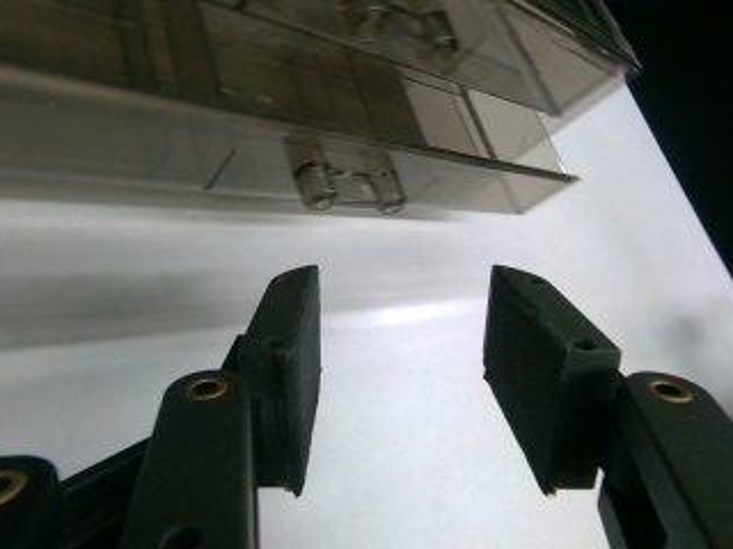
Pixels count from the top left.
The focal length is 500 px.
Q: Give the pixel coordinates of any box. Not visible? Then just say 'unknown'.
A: (221,126)
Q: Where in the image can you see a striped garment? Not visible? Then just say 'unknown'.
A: unknown
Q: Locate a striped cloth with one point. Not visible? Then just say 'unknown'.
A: unknown
